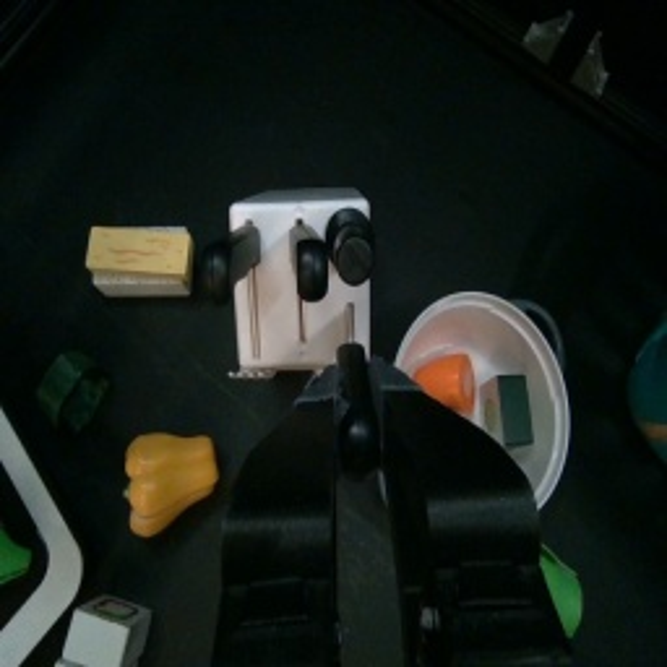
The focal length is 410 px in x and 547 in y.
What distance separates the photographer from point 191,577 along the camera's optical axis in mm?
297

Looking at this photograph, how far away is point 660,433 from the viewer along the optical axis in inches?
11.35

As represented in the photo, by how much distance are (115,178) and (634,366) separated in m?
0.455

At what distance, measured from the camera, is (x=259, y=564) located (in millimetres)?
70

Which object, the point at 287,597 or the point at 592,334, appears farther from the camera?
the point at 592,334

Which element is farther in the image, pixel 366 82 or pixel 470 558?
pixel 366 82

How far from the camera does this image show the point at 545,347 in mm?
278

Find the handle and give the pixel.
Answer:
[355, 412]

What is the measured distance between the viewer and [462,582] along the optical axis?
70mm

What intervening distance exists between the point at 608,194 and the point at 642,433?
0.527 ft

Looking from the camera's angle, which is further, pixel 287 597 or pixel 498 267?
pixel 498 267

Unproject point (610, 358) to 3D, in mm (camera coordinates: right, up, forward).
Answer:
(227, -14, 331)

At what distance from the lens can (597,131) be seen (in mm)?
379

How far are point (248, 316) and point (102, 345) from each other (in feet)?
0.610

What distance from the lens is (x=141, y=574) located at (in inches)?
11.71

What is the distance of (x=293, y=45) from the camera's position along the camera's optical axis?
0.407 m

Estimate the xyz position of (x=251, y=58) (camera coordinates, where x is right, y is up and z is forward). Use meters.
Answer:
(-0.081, 0.206, 0.404)

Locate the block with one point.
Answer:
[295, 287]

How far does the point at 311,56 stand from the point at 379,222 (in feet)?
0.503
